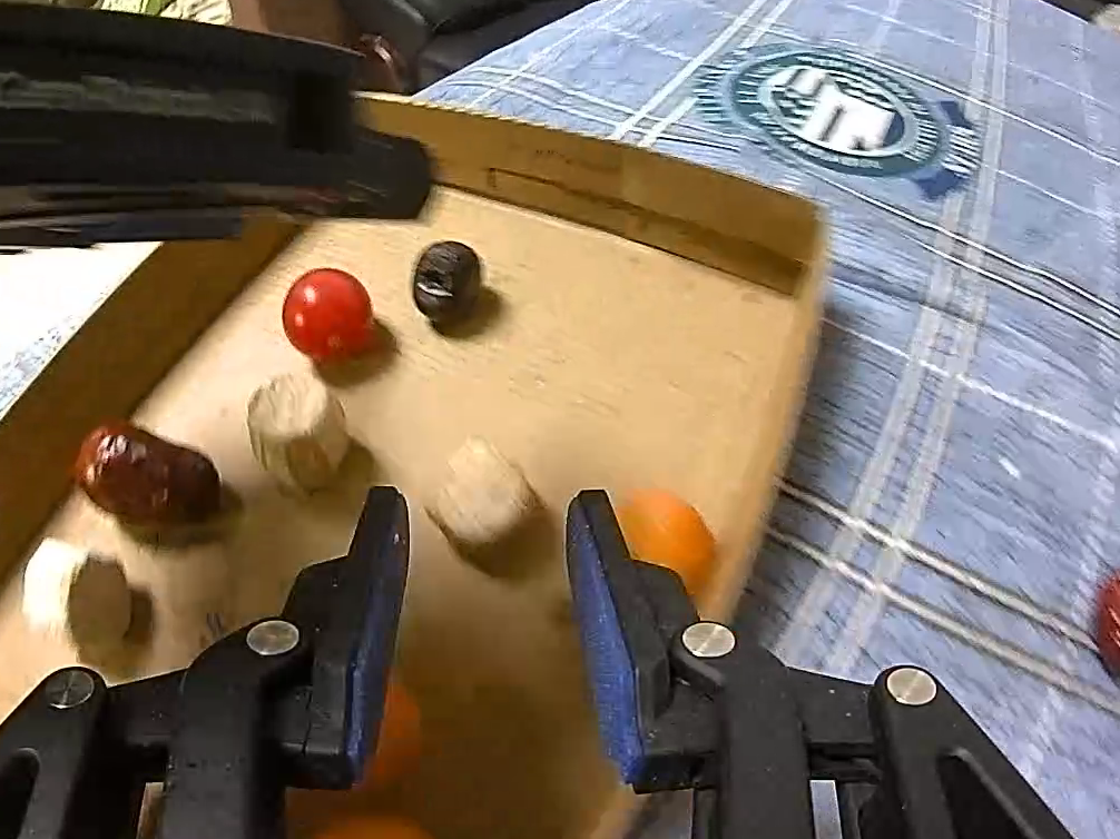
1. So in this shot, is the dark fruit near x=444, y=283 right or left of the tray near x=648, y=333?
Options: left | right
left
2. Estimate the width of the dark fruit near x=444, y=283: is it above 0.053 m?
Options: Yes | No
No
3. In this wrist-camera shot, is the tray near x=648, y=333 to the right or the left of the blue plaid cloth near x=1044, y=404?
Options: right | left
left
